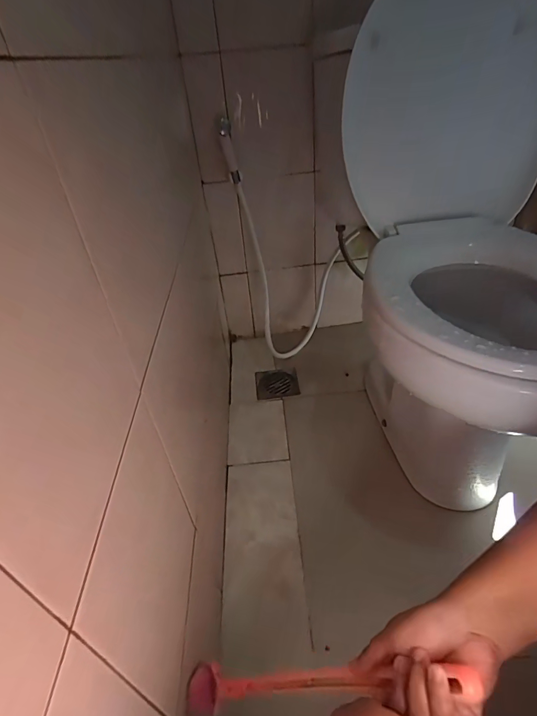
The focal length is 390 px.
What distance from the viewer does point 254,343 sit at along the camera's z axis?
124.2 cm

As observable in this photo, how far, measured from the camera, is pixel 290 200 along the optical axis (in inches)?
42.71

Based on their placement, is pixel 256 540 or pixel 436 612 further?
pixel 256 540

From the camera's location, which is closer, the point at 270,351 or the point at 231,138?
the point at 231,138

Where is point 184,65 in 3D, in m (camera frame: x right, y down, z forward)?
(-0.164, -0.575, 0.792)

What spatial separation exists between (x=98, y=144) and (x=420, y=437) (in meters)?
0.841

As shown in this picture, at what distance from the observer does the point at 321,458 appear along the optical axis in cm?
88.1

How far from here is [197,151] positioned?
0.914m

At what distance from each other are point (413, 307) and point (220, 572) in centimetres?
53.8

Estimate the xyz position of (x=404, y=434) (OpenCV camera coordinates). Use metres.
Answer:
(0.289, 0.163, 0.822)

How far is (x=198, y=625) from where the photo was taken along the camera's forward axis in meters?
0.593

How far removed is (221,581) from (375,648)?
39.7 centimetres

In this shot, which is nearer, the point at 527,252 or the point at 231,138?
the point at 527,252

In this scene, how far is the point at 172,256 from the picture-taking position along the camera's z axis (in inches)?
40.18

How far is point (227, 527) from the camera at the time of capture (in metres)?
0.729

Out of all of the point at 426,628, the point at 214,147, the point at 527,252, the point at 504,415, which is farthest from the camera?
the point at 214,147

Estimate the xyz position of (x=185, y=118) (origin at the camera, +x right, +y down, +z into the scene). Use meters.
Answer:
(-0.172, -0.496, 0.835)

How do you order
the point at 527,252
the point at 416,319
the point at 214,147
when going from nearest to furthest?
the point at 416,319 → the point at 527,252 → the point at 214,147

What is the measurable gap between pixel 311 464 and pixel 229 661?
0.396 meters

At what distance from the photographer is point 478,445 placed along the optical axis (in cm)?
64.3

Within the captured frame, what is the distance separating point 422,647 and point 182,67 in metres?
0.976

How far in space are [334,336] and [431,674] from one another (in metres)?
0.999

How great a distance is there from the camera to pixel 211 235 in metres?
1.054
